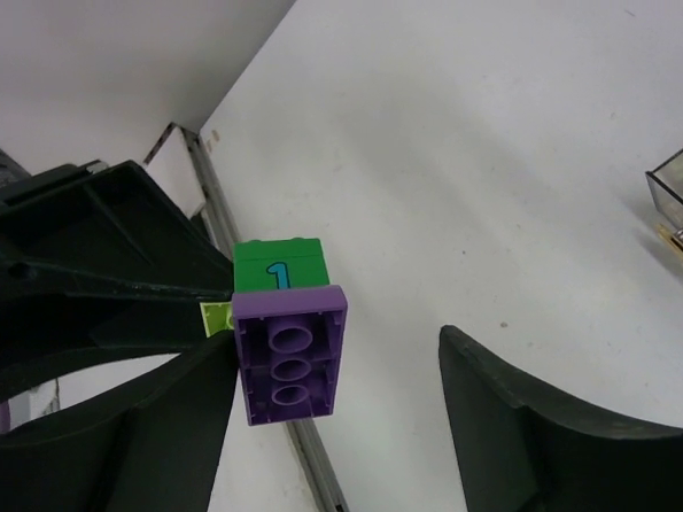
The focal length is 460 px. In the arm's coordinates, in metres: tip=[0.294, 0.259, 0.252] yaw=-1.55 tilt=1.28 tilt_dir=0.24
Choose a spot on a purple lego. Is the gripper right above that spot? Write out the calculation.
Purple lego: pixel (289, 330)
Going straight down, the gripper lands at: (338, 337)
Error right in the picture ≈ -0.004 m
Error up in the picture ≈ -0.001 m
Picture right, in the arm's axes = (cos(yaw), sin(yaw)) = (cos(-1.55), sin(-1.55)) = (0.021, -1.000)
Picture up, in the arm's axes = (-sin(yaw), cos(yaw)) = (1.000, 0.021)
Move = error right * picture right + error up * picture up = -0.004 * (0.021, -1.000) + (-0.001) * (1.000, 0.021) = (-0.001, 0.004) m
New position = tip + move = (0.294, 0.259) + (-0.001, 0.004) = (0.293, 0.263) m
Length of the move = sqrt((-0.001)^2 + 0.004^2) = 0.004 m
Lined up (within 0.02 m)? 0.004 < 0.02, so yes
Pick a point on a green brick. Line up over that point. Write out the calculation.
Green brick: pixel (297, 258)
Going straight down, the gripper lands at: (338, 337)
Error right in the picture ≈ -0.007 m
Error up in the picture ≈ 0.025 m
Picture right, in the arm's axes = (cos(yaw), sin(yaw)) = (cos(-1.55), sin(-1.55)) = (0.021, -1.000)
Picture up, in the arm's axes = (-sin(yaw), cos(yaw)) = (1.000, 0.021)
Move = error right * picture right + error up * picture up = -0.007 * (0.021, -1.000) + 0.025 * (1.000, 0.021) = (0.025, 0.008) m
New position = tip + move = (0.294, 0.259) + (0.025, 0.008) = (0.319, 0.267) m
Length of the move = sqrt(0.025^2 + 0.008^2) = 0.026 m
Already lined up (within 0.02 m)? 0.026 >= 0.02, so no
